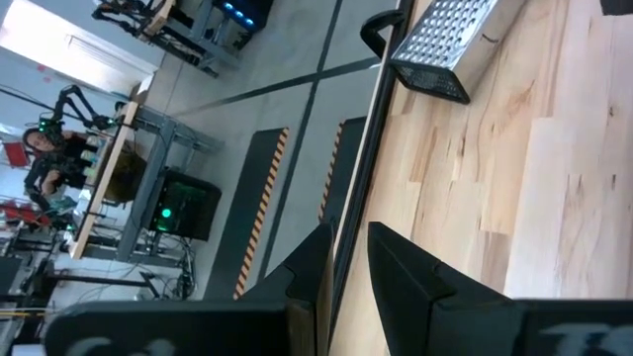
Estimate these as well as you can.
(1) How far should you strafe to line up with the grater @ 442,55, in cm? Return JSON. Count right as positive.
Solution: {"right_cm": 15.6}
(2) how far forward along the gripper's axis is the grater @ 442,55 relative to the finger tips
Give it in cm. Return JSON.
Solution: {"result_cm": 37.0}
